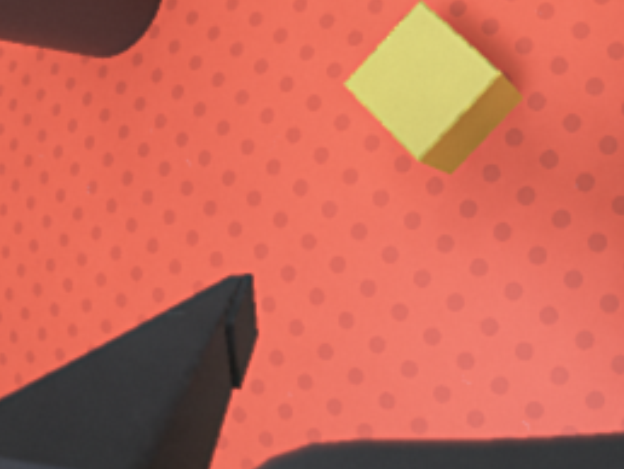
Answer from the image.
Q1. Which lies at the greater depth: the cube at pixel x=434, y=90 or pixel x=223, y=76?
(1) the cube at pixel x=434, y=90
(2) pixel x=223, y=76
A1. (2)

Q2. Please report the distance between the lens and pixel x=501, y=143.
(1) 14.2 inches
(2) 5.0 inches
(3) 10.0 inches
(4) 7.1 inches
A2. (3)

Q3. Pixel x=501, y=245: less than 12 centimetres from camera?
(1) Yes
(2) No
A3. (2)

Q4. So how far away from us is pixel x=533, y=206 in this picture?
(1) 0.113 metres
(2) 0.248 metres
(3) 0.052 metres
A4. (2)

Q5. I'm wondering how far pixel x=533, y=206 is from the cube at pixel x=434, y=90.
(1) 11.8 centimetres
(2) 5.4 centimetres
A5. (2)

